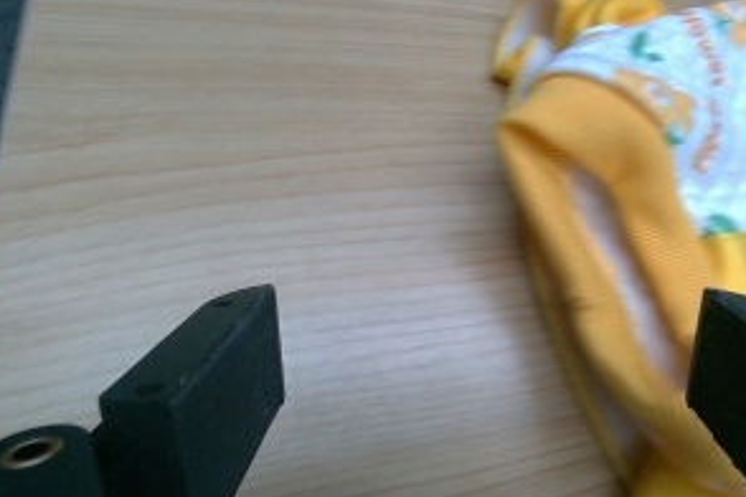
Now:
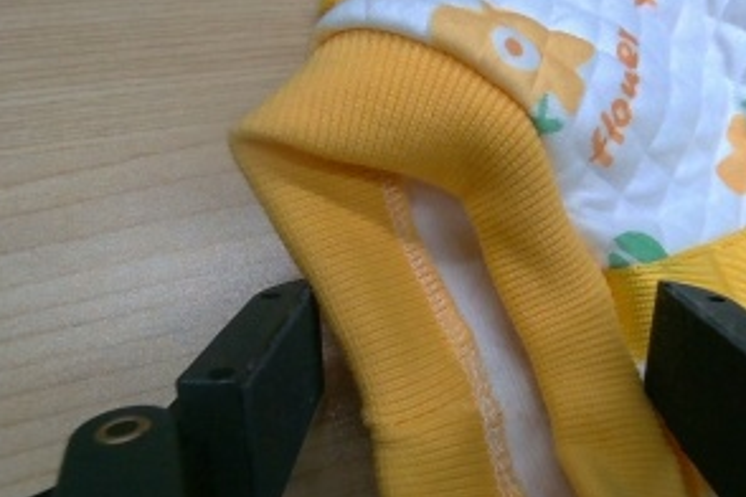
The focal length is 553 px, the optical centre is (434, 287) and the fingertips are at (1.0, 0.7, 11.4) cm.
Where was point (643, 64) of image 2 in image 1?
[723, 117]
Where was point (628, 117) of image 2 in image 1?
[716, 146]
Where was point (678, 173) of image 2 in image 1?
[740, 190]
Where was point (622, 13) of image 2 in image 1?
[707, 89]
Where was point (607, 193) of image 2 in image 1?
[700, 191]
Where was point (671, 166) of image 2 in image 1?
[735, 184]
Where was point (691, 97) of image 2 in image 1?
out of view
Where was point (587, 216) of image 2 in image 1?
[689, 202]
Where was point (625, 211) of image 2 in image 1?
[710, 204]
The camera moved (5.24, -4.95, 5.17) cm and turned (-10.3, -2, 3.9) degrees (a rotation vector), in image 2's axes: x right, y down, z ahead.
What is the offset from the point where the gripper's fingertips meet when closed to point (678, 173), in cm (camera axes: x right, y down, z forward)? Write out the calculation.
In image 1: (740, 190)
Lens distortion: small
With the camera's turn undone = (740, 190) rotated by (10.3, 2, -3.9) degrees = (772, 56)
Shift in y = 56 - 173 = -117 px
Pixels from centre = 56 - 287 = -231 px
Depth = (focal length * move down - pixels from centre * move ahead) / shift = (553 * (-4.95) - (-231) * 5.17) / (-117) = (-2737.35 - (-1194.27)) / (-117) = -1543.08 / (-117) = 13.2 cm
Right of the camera = (x - centre x) * depth / focal length = (678 - 434) * 13.2 / 553 = 5.8 cm
Down from the camera = (y - centre y) * depth / focal length = (173 - 287) * 13.2 / 553 = -2.7 cm
Offset = (right, down, depth) - fingertips = (5.8, -2.7, 13.2) - (1.0, 0.7, 11.4) = (4.8, -3.4, 1.8) cm
Would closing now pinch that exact spot? no
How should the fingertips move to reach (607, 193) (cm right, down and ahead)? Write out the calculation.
In image 1: (700, 191)
Lens distortion: small
With the camera's turn undone = (700, 191) rotated by (10.3, 2, -3.9) degrees = (728, 61)
Shift in y = 61 - 193 = -132 px
Pixels from centre = 61 - 287 = -226 px
Depth = (focal length * move down - pixels from centre * move ahead) / shift = (553 * (-4.95) - (-226) * 5.17) / (-132) = (-2737.35 - (-1168.42)) / (-132) = -1568.93 / (-132) = 11.9 cm
Right of the camera = (x - centre x) * depth / focal length = (607 - 434) * 11.9 / 553 = 3.7 cm
Down from the camera = (y - centre y) * depth / focal length = (193 - 287) * 11.9 / 553 = -2.0 cm
Offset = (right, down, depth) - fingertips = (3.7, -2.0, 11.9) - (1.0, 0.7, 11.4) = (2.7, -2.7, 0.5) cm
Would closing now pinch that exact spot? no
